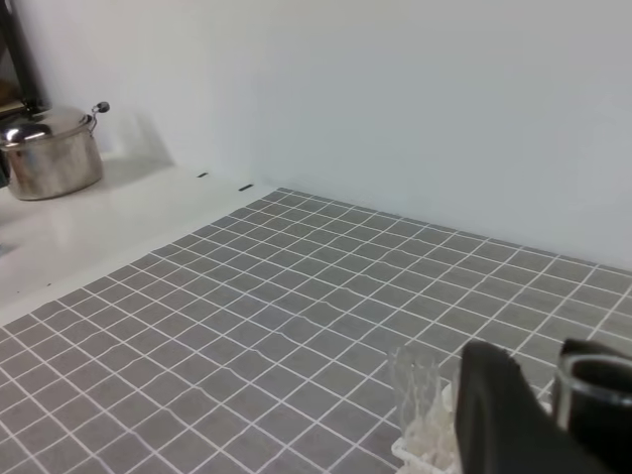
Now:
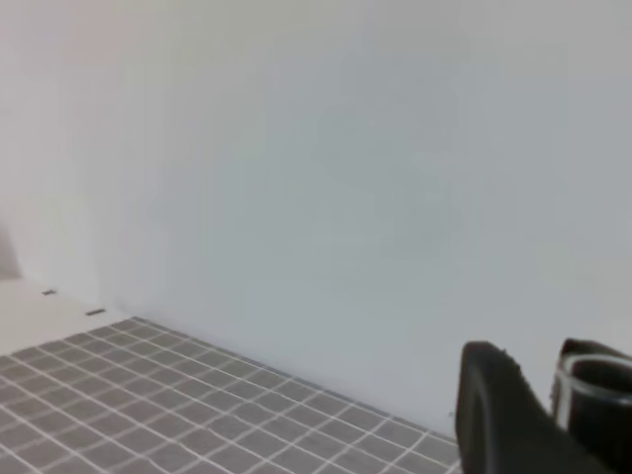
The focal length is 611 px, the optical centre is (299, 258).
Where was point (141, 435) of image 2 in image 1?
[316, 285]
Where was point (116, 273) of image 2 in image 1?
[257, 152]
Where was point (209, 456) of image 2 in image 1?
[372, 296]
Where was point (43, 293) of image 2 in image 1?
[198, 177]
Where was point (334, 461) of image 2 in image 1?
[477, 290]
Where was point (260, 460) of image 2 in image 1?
[413, 294]
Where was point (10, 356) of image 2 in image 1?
[193, 234]
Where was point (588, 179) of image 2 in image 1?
out of view
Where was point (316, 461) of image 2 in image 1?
[461, 291]
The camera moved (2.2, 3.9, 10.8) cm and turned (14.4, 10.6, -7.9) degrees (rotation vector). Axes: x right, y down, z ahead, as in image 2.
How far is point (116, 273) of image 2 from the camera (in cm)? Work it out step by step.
In image 1: (257, 152)
Lens distortion: small
Without the rotation = (257, 152) rotated by (-14.4, -10.6, 7.9) degrees = (146, 293)
Parallax in x = 146 - 116 = 30 px
Pixels from centre = 146 - 299 = -153 px
Depth = (focal length * move right - pixels from centre * move ahead) / parallax = (611 * 2.2 - (-153) * 10.8) / 30 = (1344.2 - (-1652.4)) / 30 = 2996.6 / 30 = 99.9 cm
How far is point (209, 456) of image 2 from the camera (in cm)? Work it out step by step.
In image 1: (372, 296)
Lens distortion: small
Without the rotation = (372, 296) rotated by (-14.4, -10.6, 7.9) degrees = (242, 458)
Parallax in x = 242 - 209 = 33 px
Pixels from centre = 242 - 299 = -57 px
Depth = (focal length * move right - pixels from centre * move ahead) / parallax = (611 * 2.2 - (-57) * 10.8) / 33 = (1344.2 - (-615.6)) / 33 = 1959.8 / 33 = 59.4 cm
